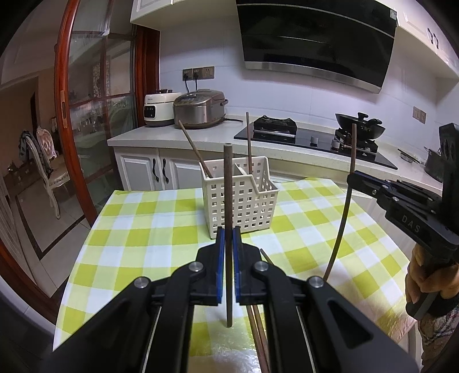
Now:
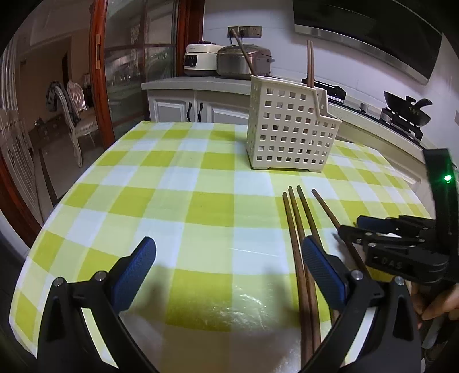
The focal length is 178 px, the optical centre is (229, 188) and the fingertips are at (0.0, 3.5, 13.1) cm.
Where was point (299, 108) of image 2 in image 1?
[240, 192]
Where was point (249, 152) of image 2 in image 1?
[207, 224]
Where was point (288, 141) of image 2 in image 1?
[235, 216]
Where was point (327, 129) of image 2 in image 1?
[267, 199]
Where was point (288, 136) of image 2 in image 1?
[235, 213]
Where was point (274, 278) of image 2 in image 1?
[234, 320]
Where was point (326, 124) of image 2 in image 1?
[266, 195]
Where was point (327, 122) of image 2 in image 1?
[266, 194]
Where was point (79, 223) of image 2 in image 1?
[92, 299]
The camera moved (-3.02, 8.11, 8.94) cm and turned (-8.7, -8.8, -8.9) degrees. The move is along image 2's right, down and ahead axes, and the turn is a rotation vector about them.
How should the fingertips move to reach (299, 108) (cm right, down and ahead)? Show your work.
In image 1: (240, 192)
Lens distortion: too large to triangulate
Depth ≈ 22.6 cm
Right of the camera ≈ 10.3 cm
Down from the camera ≈ -11.8 cm
Offset = (right, down, depth) - fingertips = (10.3, -11.8, 22.6) - (0.0, 3.5, 13.1) = (10.3, -15.3, 9.5) cm
Would closing now pinch that exact spot? no
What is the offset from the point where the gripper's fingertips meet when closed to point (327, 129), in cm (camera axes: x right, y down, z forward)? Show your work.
In image 1: (267, 199)
Lens distortion: too large to triangulate
Depth ≈ 24.4 cm
Right of the camera ≈ 15.9 cm
Down from the camera ≈ -9.6 cm
Offset = (right, down, depth) - fingertips = (15.9, -9.6, 24.4) - (0.0, 3.5, 13.1) = (15.9, -13.1, 11.3) cm
Would closing now pinch that exact spot? no
